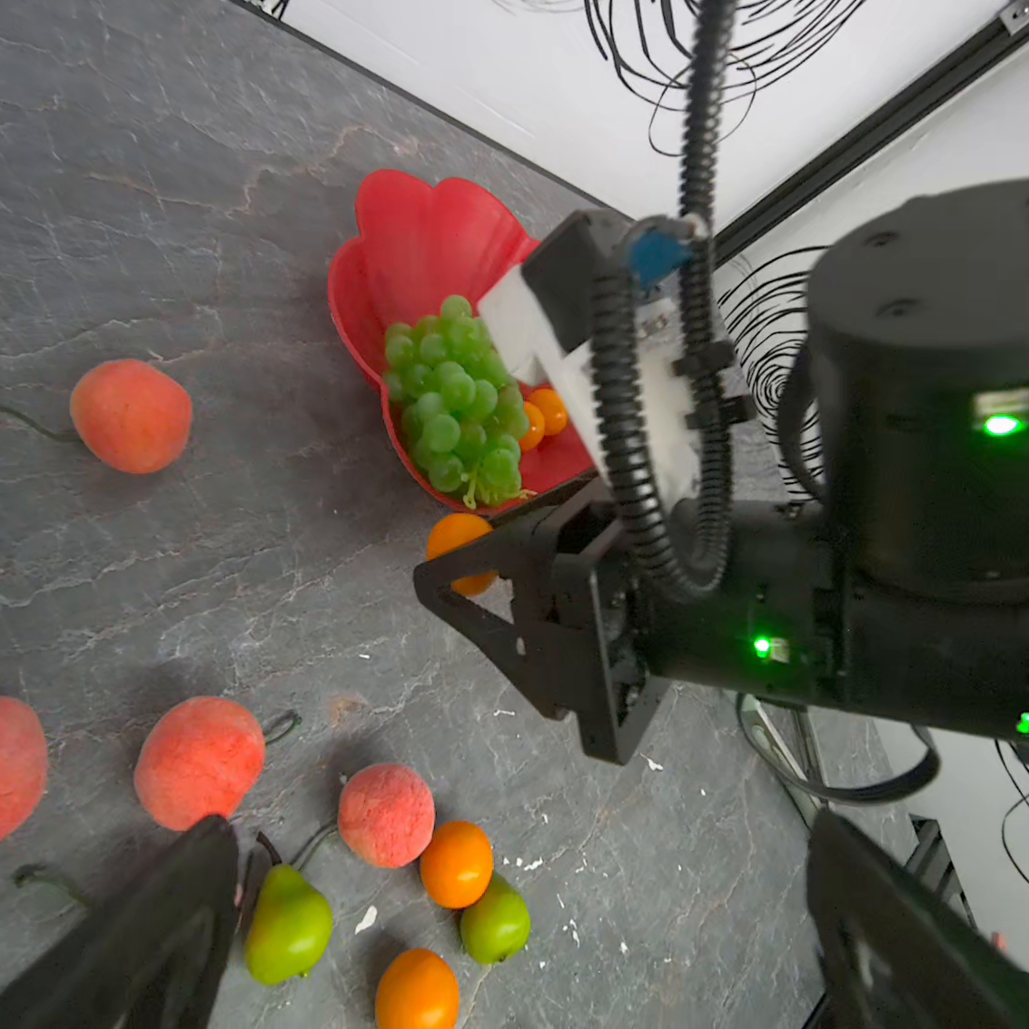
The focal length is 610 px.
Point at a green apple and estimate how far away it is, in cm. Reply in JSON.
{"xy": [498, 921], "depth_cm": 27.4}
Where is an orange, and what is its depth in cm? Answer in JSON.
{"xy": [419, 985], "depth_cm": 24.3}
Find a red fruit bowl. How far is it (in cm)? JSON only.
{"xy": [443, 240], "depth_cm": 42.3}
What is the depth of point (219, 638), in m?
0.263
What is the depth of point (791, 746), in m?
0.542
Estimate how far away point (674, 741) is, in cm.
44.3
